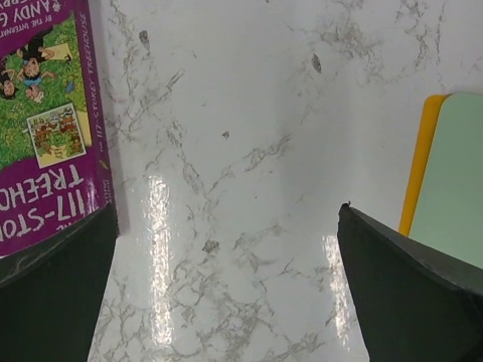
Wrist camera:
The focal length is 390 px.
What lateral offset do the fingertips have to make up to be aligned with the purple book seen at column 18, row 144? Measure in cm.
Left by 15.3 cm.

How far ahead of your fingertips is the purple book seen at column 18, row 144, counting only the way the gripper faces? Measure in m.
0.117 m.

